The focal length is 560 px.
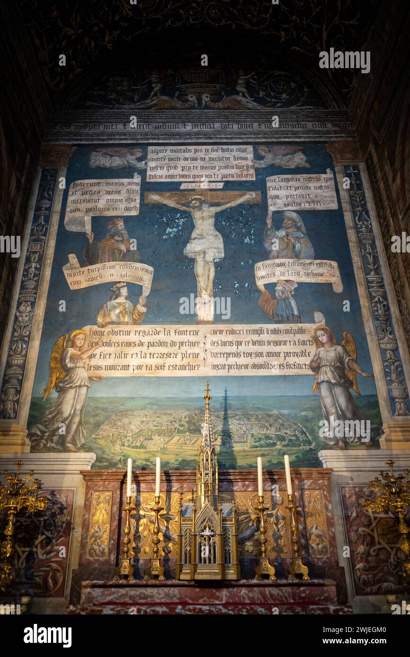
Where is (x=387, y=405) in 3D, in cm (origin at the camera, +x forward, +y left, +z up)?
(750, -244, -104)

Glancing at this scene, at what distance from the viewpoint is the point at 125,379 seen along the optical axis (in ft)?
25.5

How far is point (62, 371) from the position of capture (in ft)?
25.6

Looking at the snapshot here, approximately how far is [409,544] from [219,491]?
87.1 inches

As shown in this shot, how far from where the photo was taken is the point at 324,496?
678 centimetres

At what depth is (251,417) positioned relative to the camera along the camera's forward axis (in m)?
7.45

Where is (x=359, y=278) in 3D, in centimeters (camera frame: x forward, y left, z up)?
(855, -236, 76)

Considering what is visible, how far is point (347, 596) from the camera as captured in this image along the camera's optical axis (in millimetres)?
6312

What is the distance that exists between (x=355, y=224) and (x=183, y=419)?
430 centimetres

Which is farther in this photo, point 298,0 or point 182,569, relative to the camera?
point 298,0

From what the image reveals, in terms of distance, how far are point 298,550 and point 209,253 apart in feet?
15.0

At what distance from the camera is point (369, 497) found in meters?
6.85

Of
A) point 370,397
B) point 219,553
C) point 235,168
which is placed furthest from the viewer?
point 235,168

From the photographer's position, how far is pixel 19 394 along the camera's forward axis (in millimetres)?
7590

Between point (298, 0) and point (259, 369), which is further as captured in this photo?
point (298, 0)

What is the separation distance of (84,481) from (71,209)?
180 inches

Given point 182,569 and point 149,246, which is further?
point 149,246

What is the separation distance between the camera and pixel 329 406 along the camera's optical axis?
24.6 ft

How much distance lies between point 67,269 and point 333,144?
16.9 ft

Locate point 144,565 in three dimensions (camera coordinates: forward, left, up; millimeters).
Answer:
(6473, 705, -2744)

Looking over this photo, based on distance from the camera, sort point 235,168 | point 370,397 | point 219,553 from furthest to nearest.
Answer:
point 235,168
point 370,397
point 219,553

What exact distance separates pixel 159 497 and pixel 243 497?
1070 millimetres

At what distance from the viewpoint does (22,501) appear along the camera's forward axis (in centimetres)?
631
